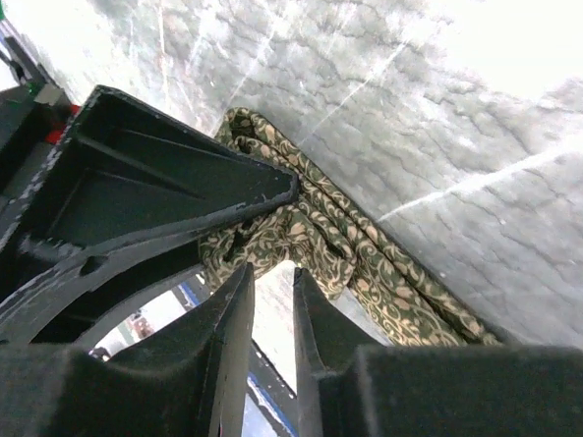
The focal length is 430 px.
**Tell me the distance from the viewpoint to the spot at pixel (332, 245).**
16.2 centimetres

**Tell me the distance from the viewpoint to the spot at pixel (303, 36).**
13.7 centimetres

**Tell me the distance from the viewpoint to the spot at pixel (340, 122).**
14.2 centimetres

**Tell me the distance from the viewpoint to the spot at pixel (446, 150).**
11.5 centimetres

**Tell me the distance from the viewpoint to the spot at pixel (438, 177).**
12.2 centimetres

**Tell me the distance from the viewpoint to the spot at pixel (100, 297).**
16.1 centimetres

